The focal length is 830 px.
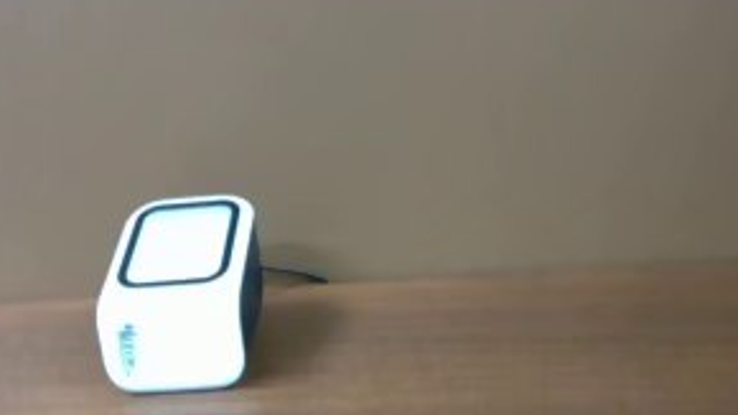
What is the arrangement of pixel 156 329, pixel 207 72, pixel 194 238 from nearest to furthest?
1. pixel 156 329
2. pixel 194 238
3. pixel 207 72

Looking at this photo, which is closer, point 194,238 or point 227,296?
point 227,296

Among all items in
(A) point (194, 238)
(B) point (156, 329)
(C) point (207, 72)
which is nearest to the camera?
(B) point (156, 329)

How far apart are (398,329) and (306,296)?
9.9cm

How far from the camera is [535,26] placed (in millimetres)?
572

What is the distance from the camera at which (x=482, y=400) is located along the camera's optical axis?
0.468m

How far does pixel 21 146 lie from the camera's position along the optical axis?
64.2cm

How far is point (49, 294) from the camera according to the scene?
0.684 meters

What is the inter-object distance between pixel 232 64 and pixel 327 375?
23.4cm

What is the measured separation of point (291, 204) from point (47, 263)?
0.210 m

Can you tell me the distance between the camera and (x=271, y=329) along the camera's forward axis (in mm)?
584

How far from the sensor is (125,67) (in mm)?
613

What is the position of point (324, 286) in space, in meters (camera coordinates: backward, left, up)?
(-0.646, 0.034, -0.063)

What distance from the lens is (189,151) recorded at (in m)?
0.629

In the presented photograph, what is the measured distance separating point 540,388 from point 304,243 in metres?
0.240

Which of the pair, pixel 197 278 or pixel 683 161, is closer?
pixel 197 278

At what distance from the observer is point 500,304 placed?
1.915ft

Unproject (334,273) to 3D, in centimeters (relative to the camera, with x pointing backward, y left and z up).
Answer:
(-65.2, 2.7, -5.3)

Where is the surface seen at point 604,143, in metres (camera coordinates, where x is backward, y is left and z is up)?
(-0.594, -0.169, 0.044)

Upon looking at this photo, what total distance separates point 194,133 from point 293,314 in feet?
0.499

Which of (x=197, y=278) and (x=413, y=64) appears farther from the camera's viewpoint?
(x=413, y=64)

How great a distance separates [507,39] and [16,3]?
344 mm

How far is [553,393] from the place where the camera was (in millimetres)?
468
